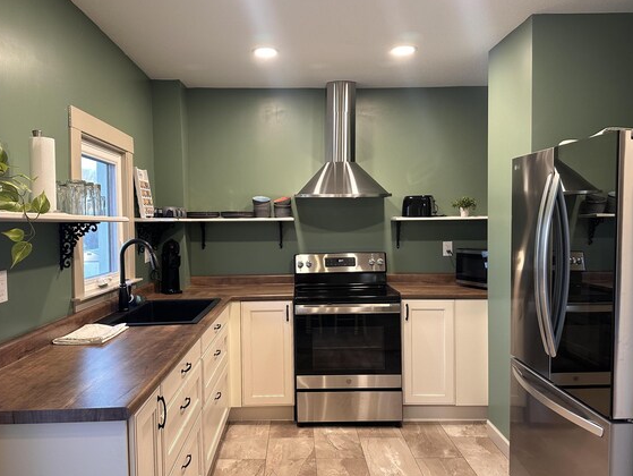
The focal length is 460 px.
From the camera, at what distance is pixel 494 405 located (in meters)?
2.94

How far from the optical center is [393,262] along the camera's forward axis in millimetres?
3757

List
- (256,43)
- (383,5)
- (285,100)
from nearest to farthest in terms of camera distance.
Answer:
1. (383,5)
2. (256,43)
3. (285,100)

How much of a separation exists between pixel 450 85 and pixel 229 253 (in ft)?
7.17

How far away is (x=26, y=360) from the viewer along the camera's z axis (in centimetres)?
165

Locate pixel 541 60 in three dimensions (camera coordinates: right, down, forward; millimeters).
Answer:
(1178, -927, 2485)

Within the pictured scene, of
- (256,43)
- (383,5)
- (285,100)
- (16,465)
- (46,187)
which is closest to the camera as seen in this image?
(16,465)

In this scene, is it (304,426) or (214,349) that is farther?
(304,426)

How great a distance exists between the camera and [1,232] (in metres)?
1.62

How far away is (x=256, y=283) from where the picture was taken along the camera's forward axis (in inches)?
145

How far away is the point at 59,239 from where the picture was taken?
6.69 ft

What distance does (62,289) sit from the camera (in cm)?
206

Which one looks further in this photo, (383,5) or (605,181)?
(383,5)

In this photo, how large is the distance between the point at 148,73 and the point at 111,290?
5.22ft

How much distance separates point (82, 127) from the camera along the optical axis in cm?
223

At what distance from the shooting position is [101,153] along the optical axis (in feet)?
8.59

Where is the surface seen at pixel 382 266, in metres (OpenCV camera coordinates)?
(0.51, 0.23, 3.65)

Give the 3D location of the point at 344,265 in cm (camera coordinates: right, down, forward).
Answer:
(22, 22, 364)

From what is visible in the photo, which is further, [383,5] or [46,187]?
[383,5]

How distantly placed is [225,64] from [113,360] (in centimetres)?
214

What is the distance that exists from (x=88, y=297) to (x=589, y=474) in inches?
90.9

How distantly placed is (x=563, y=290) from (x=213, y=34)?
217 centimetres

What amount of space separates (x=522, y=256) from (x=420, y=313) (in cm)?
106
